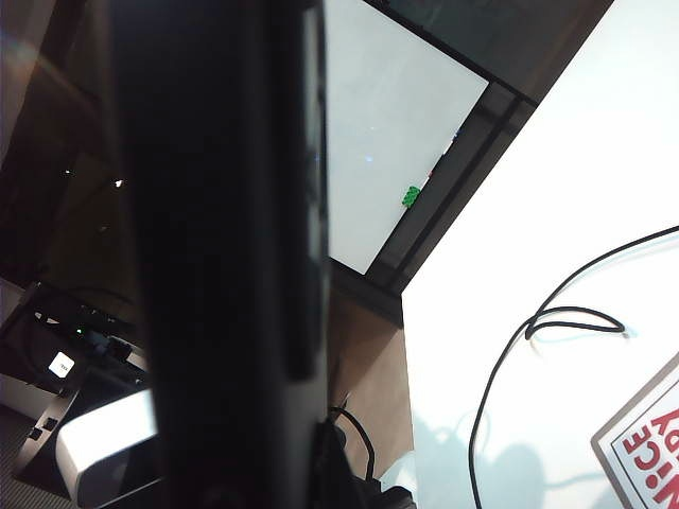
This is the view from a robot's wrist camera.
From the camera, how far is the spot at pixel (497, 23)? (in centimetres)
253.0 centimetres
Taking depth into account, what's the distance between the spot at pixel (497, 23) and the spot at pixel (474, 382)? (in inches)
100.1 inches
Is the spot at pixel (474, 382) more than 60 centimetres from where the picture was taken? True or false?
false
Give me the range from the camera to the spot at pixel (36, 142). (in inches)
108.5 inches
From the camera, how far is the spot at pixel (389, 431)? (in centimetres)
204.7 centimetres
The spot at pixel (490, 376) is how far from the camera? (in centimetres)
44.0 centimetres
